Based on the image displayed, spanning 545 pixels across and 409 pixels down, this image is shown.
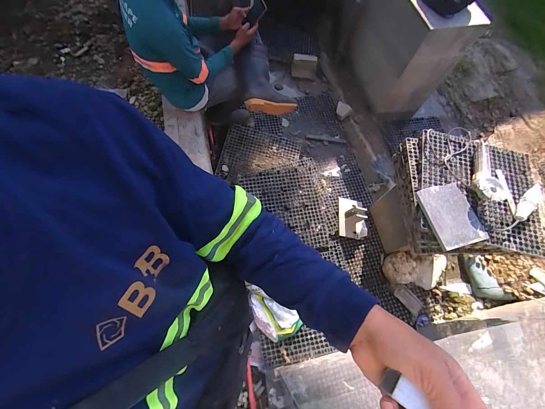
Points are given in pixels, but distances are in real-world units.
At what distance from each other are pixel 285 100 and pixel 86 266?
52.42 inches

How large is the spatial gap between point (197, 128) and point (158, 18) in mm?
556

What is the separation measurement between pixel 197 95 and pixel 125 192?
129.2 centimetres

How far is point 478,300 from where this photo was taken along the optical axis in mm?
1468

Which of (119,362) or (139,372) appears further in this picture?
(139,372)

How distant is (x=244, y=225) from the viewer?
378 millimetres

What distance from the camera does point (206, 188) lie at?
33.3cm

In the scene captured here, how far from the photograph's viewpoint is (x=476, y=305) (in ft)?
4.724

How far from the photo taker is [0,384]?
0.144 meters

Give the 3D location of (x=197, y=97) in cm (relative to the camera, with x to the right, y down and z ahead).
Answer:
(-39.4, -56.0, 137.7)

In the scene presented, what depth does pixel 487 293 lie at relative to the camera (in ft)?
4.782

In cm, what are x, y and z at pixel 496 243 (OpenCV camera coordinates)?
(88.0, 15.3, 102.9)

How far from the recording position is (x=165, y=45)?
113.6 centimetres

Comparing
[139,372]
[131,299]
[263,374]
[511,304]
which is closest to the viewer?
[131,299]

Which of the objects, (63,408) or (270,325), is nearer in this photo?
(63,408)

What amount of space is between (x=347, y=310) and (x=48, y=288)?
0.279 metres

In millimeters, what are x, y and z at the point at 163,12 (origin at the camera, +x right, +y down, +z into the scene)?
(-441, -779, 1067)

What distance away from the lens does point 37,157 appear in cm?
17.6

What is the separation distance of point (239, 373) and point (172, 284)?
301 millimetres

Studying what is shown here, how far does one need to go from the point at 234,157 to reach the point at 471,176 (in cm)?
122.7

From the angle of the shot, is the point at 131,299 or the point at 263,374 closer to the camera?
the point at 131,299

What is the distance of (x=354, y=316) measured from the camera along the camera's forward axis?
0.997 ft

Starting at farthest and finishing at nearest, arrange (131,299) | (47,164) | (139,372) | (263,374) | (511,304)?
(511,304)
(263,374)
(139,372)
(131,299)
(47,164)
